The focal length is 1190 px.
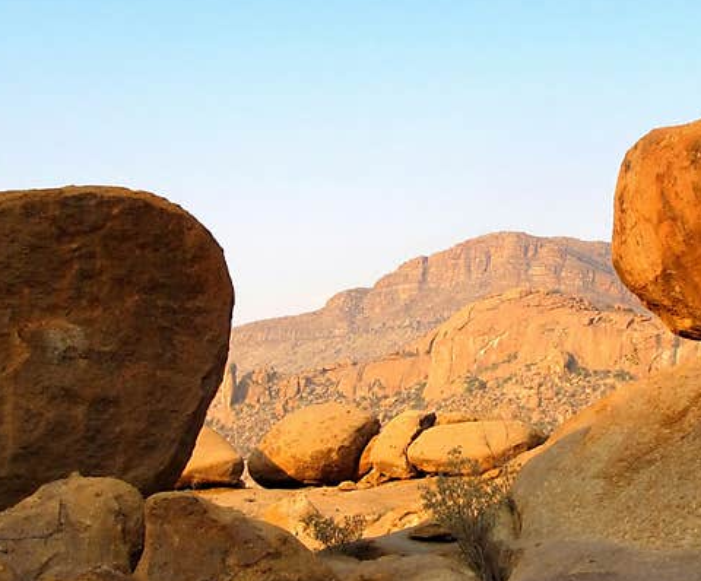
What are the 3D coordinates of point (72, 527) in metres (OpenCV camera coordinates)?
(-1.83, 1.57, 8.05)

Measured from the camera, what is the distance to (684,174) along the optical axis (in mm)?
9998

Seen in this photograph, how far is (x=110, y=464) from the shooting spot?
1003 centimetres

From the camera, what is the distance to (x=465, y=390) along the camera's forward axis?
167ft

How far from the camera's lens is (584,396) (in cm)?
4091

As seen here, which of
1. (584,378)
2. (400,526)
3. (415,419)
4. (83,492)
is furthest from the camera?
(584,378)

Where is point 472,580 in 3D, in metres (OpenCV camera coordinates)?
(0.95, 2.27, 9.22)

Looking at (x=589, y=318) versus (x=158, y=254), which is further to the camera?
(x=589, y=318)

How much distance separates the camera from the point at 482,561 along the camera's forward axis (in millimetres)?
9590

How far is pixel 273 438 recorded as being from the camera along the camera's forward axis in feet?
68.4

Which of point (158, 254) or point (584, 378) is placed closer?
point (158, 254)

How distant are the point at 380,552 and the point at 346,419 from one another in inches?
380

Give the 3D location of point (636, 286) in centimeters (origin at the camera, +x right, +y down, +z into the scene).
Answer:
(268, -4, 1098)

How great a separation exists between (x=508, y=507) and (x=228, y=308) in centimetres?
319

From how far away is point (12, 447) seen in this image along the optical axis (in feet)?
31.5

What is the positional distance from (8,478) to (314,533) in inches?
212

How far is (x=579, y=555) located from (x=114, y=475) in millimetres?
4223

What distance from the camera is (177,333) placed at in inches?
414

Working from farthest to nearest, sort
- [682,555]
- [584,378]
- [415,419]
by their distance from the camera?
1. [584,378]
2. [415,419]
3. [682,555]

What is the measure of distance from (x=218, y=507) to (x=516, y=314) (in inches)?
2014

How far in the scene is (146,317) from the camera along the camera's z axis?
10.4 m

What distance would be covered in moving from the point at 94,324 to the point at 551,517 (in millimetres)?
4122

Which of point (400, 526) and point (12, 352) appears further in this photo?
point (400, 526)
